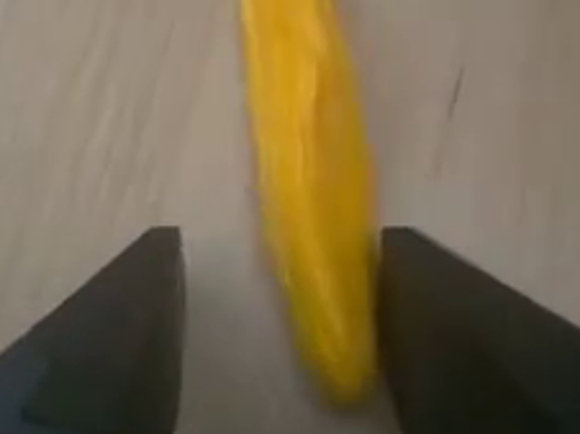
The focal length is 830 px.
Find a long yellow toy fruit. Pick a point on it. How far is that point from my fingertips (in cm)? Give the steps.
Where the fingertips would meet: pixel (280, 289), depth ≈ 10.9 cm
Long yellow toy fruit: pixel (301, 80), depth ≈ 10.3 cm
Ahead = object depth − fingertip depth = 10.3 − 10.9 = -0.6 cm
Right of the fingertips ≈ 0.2 cm
Down from the fingertips ≈ -2.7 cm
Distance = √(ahead² + right² + down²) = √((-0.6)² + 0.2² + (-2.7)²) = 2.8 cm
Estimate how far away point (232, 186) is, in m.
0.106
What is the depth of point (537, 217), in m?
0.102
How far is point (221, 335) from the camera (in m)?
0.100
